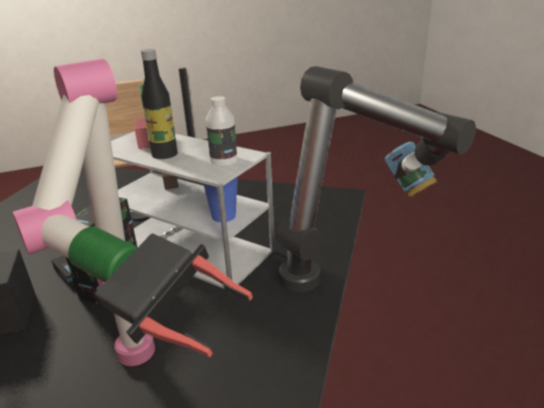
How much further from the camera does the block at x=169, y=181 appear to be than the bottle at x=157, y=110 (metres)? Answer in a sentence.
The depth gap between the bottle at x=157, y=110 and the farther block at x=169, y=181 is 0.20 meters.

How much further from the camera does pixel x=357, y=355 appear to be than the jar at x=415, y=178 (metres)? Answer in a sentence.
The depth gap between the jar at x=415, y=178 and the farther pixel x=357, y=355 is 0.84 meters.

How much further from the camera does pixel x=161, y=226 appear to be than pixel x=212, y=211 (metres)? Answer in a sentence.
The depth gap between pixel x=212, y=211 and the farther pixel x=161, y=226 is 0.26 meters.

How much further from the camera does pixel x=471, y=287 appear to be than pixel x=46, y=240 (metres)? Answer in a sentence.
The depth gap between pixel x=46, y=240 and the farther pixel x=471, y=287 is 1.89 meters.

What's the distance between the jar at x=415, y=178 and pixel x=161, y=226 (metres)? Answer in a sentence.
The Euclidean distance from the jar at x=415, y=178 to pixel x=161, y=226 measures 0.70 meters.

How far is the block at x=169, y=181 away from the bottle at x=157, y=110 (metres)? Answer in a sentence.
The straight-line distance between the block at x=169, y=181 and the bottle at x=157, y=110 is 0.25 meters.

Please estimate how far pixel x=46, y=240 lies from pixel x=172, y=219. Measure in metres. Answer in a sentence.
A string stretched from pixel x=46, y=240 to pixel x=172, y=219 would measure 0.55 meters.

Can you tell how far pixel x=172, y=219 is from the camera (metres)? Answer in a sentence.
Seen from the camera, pixel x=172, y=219 lies at a depth of 1.07 meters.

